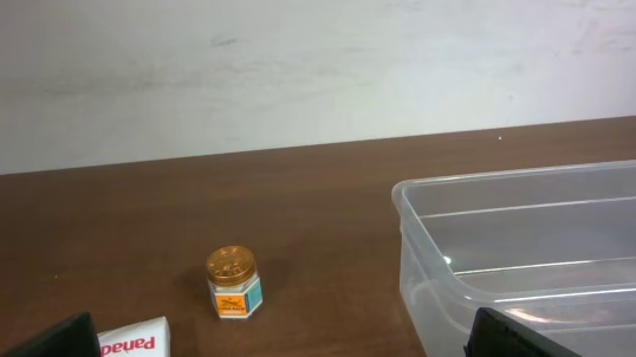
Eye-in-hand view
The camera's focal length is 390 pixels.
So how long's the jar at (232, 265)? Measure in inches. Around 2.3 inches, longest side.
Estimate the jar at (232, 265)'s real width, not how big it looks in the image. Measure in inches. About 1.5 inches.
